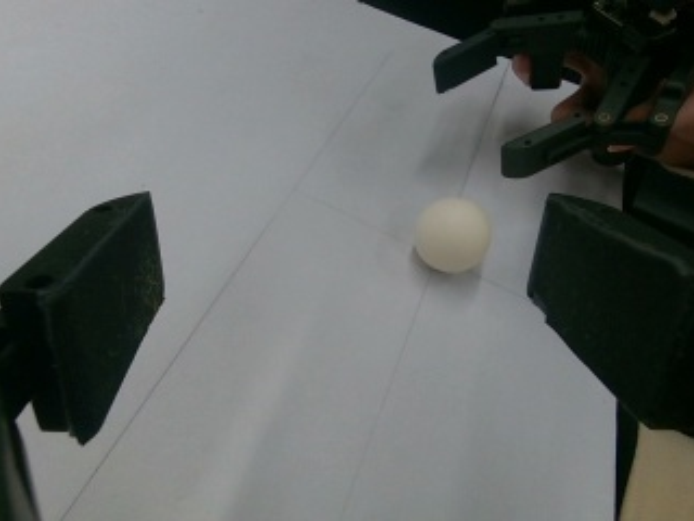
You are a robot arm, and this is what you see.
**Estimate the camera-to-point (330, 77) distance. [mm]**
358 mm

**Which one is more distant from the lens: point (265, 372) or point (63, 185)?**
Point (63, 185)

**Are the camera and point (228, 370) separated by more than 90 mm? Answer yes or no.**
Yes

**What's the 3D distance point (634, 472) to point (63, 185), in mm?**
311 mm

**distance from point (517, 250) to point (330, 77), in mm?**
188 mm

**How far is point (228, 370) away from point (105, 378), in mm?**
133 mm

